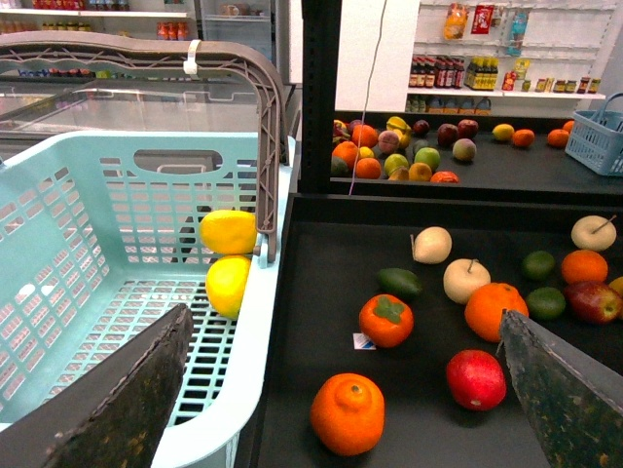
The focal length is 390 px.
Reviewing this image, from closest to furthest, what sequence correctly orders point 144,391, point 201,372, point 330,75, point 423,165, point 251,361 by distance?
point 144,391 → point 251,361 → point 201,372 → point 330,75 → point 423,165

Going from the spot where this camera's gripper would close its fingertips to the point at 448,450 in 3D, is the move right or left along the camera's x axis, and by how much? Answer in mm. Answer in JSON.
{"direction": "right", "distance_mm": 164}

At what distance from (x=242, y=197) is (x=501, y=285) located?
1.476ft

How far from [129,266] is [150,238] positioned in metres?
0.052

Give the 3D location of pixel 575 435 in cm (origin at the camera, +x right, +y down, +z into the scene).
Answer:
(5.2, 3.9, 7.6)

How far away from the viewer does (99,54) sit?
0.776ft

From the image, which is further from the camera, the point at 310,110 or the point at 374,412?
the point at 310,110

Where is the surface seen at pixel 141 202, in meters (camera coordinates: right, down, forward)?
(-0.210, -0.044, 0.481)

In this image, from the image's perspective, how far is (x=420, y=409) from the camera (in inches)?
21.07

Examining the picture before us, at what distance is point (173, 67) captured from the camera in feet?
0.785

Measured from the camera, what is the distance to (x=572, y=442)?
77mm

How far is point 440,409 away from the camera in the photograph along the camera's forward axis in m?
0.534

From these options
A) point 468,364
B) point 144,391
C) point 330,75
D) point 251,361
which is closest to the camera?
point 144,391

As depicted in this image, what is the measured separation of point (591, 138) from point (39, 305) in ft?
5.394

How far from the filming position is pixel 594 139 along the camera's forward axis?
1339 mm

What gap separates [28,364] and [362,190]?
2.628 feet

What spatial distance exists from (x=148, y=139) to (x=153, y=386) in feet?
1.396

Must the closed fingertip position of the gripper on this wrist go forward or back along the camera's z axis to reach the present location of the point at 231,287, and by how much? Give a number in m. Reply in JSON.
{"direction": "forward", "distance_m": 0.317}

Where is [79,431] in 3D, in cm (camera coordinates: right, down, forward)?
(-3.6, 3.0, 5.9)

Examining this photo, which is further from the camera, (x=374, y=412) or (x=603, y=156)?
(x=603, y=156)

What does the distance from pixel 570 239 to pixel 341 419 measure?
0.800 m

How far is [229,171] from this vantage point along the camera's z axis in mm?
462

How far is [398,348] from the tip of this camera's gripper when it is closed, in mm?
565

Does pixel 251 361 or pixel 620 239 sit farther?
pixel 620 239

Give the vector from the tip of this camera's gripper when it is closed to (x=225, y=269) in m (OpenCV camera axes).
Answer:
(-0.104, 0.013, 0.330)

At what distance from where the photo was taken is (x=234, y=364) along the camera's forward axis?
0.240 m

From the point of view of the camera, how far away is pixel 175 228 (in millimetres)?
496
